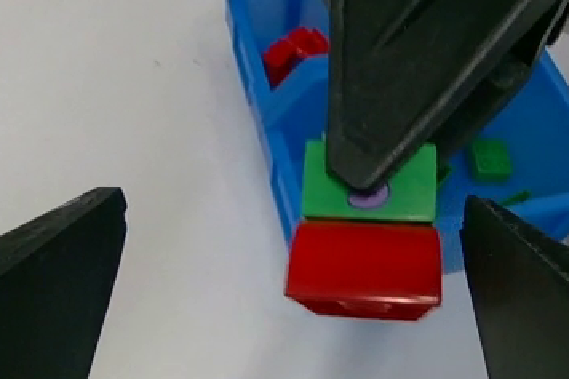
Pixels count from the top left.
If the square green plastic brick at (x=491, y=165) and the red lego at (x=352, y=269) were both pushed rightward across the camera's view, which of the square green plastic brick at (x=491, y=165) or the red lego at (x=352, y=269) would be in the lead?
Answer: the square green plastic brick
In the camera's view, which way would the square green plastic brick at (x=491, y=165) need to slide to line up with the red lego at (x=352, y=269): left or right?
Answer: left
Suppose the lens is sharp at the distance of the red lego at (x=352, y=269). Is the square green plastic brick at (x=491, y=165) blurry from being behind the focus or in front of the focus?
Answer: behind the focus
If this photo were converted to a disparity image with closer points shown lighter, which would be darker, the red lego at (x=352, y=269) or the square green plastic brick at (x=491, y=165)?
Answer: the square green plastic brick
